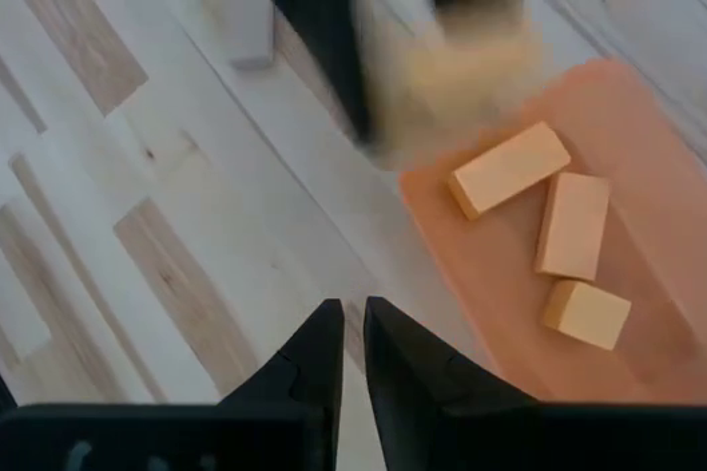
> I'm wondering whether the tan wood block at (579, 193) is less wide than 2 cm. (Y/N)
N
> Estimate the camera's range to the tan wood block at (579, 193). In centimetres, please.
approx. 25.8 cm
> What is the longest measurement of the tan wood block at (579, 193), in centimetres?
approx. 6.1 cm
